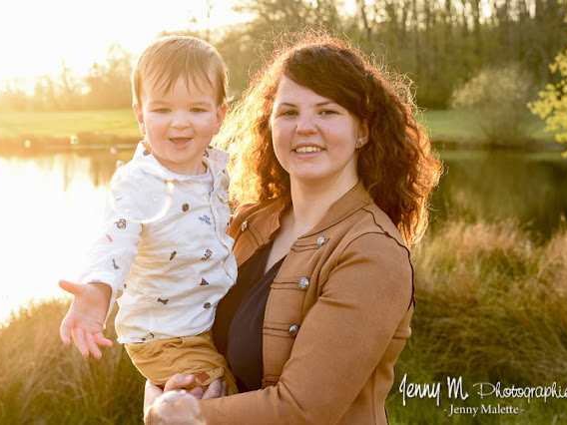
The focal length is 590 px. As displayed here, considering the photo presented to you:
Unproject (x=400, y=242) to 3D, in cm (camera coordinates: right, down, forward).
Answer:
(35, 9, 175)

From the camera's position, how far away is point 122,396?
4335 mm

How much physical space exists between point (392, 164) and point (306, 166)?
0.34 meters

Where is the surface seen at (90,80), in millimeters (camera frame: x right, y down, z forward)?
(-7413, -5076, 22559)

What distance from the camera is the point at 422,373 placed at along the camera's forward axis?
521 cm

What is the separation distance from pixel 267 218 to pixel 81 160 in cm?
2801

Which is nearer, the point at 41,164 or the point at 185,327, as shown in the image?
the point at 185,327

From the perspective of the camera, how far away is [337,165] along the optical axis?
6.68ft

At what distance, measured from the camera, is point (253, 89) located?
2.78 metres

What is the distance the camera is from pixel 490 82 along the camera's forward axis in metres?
28.1

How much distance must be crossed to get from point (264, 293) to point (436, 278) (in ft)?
14.3

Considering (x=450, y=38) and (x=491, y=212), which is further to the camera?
(x=450, y=38)

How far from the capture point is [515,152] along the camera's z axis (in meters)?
29.2

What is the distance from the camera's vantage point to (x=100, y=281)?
167 cm

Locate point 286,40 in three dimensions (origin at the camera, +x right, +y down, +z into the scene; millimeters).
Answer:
(16, -774, 2659)

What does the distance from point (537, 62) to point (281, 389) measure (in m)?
37.3

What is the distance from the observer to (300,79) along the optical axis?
2003 mm

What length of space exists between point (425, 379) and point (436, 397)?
0.64ft

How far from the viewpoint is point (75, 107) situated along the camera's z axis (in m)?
27.8

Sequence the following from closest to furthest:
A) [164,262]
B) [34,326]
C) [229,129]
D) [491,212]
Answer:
[164,262] < [229,129] < [34,326] < [491,212]

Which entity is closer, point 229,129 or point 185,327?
point 185,327

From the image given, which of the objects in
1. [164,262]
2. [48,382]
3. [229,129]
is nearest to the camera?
[164,262]

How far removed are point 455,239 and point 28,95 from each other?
24302 millimetres
